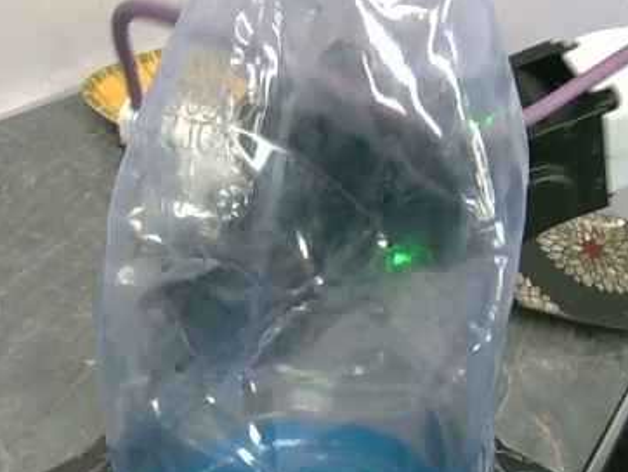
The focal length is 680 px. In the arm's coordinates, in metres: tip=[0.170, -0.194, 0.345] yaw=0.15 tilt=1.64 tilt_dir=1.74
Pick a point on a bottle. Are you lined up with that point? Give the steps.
Bottle: at (318, 216)
Spot straight below the gripper: (302, 415)
Offset right in the picture ≈ -0.010 m (measured in the arm's xy plane; from this camera angle, the point appears right of the landing spot)
Offset up in the picture ≈ -0.017 m (measured in the arm's xy plane; from this camera angle, the point appears above the landing spot)
Picture right, in the arm's axes = (cos(yaw), sin(yaw)) = (cos(0.15), sin(0.15)) = (0.989, 0.149)
Picture up, in the arm's axes = (-sin(yaw), cos(yaw)) = (-0.149, 0.989)
Move = offset right × picture right + offset up × picture up = -0.010 × (0.989, 0.149) + (-0.017) × (-0.149, 0.989) = (-0.007, -0.018) m
Target = tip + move = (0.170, -0.194) + (-0.007, -0.018) = (0.163, -0.212) m
Distance to move = √((-0.007)² + (-0.018)²) = 0.019 m
Lined up (within 0.02 m)? 0.019 < 0.02, so yes
